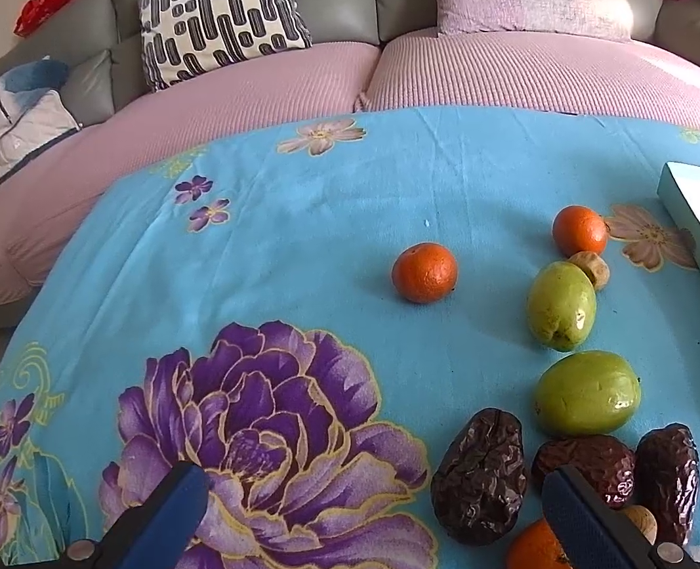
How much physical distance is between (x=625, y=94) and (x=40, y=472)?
27.47 inches

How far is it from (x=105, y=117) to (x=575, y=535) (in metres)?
1.373

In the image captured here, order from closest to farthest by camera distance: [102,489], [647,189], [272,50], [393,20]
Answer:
[102,489]
[647,189]
[272,50]
[393,20]

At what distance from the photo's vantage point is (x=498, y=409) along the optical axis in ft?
0.509

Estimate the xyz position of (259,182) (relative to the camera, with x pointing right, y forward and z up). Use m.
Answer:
(-0.081, 0.348, 0.093)

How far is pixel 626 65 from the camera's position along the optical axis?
1.470ft

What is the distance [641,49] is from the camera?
1.719 ft

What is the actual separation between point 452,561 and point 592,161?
0.324 metres

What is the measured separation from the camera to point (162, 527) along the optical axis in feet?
0.240

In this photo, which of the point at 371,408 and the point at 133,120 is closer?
the point at 371,408

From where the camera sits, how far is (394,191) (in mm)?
301

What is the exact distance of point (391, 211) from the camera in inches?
11.18

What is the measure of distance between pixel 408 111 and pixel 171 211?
257 millimetres

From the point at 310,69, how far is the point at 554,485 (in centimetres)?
69.7

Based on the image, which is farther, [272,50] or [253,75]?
[272,50]

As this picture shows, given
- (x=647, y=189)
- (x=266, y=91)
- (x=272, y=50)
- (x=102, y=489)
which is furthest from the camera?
(x=272, y=50)

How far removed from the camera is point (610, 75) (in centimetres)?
42.6

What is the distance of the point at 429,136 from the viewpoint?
35.3 cm

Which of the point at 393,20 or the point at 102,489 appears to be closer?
the point at 102,489

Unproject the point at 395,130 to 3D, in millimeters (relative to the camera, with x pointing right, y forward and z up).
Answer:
(42, 373, 152)

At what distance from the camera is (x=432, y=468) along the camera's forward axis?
156 millimetres

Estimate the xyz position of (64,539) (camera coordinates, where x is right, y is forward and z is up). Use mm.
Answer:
(-168, 152, -135)

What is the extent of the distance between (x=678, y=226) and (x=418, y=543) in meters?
0.274
